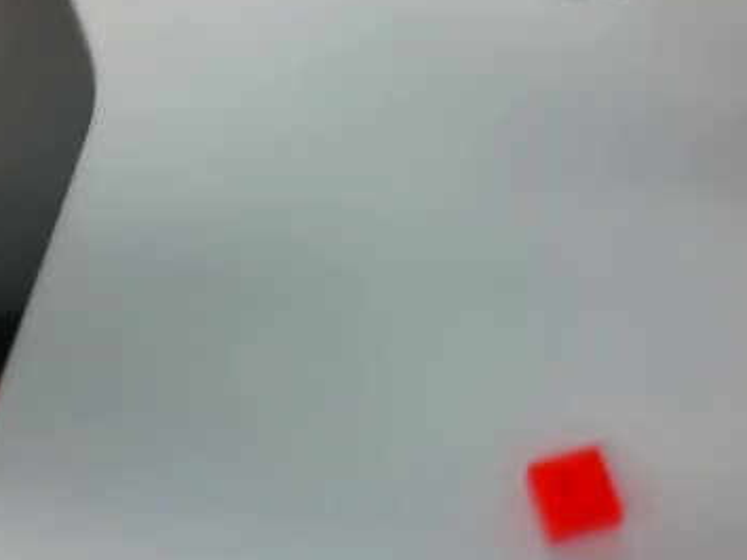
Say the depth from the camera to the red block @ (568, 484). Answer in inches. 10.5 inches
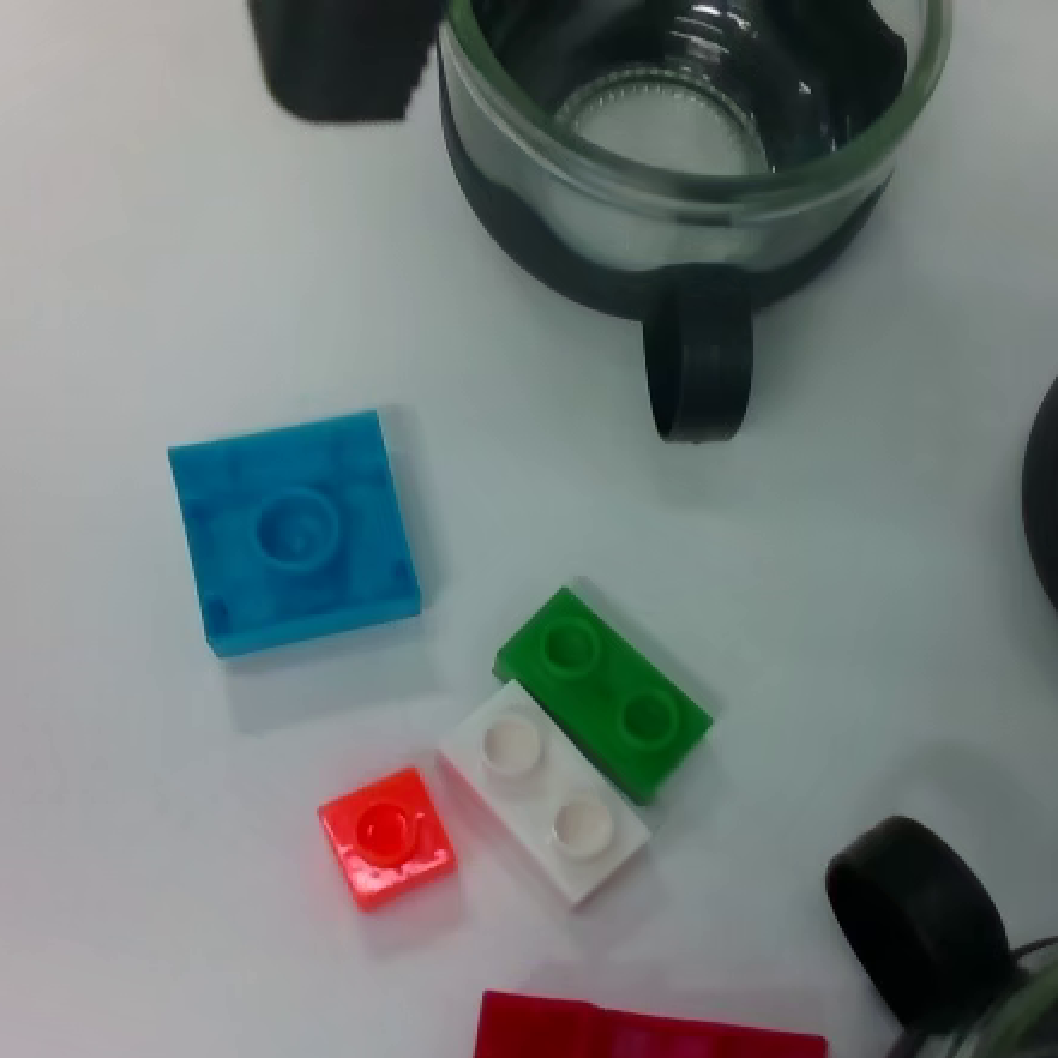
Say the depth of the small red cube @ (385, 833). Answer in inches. 8.1 inches
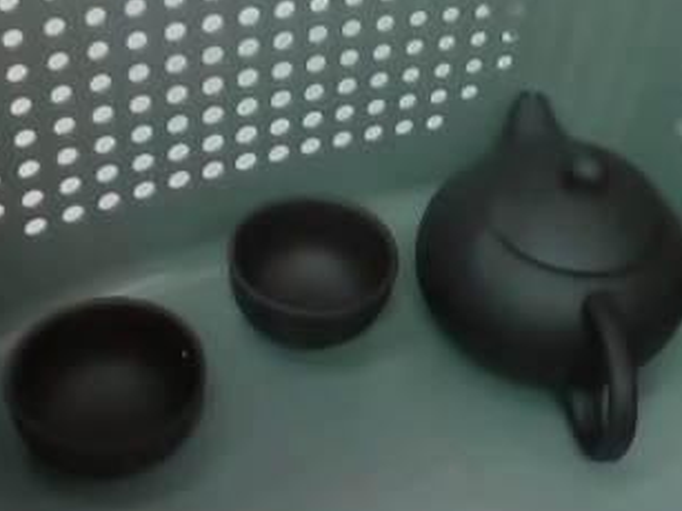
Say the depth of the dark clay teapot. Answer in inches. 15.1 inches
